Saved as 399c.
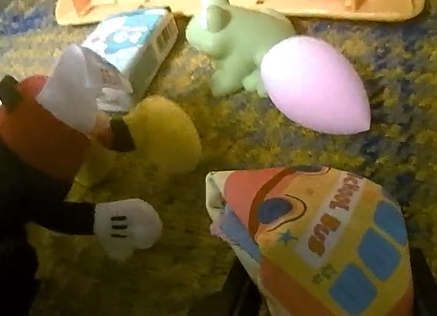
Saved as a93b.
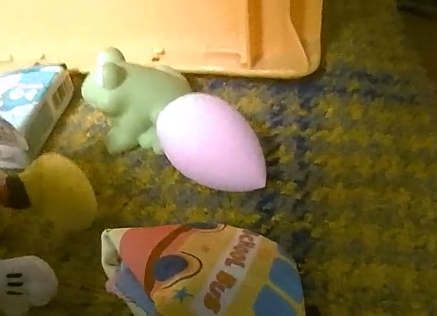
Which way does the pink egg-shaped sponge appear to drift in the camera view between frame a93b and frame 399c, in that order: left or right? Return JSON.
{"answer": "right"}

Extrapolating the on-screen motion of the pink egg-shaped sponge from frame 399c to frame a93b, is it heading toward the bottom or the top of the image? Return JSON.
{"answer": "the bottom"}

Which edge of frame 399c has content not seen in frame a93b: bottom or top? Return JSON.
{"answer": "bottom"}

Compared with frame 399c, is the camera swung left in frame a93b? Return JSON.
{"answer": "no"}

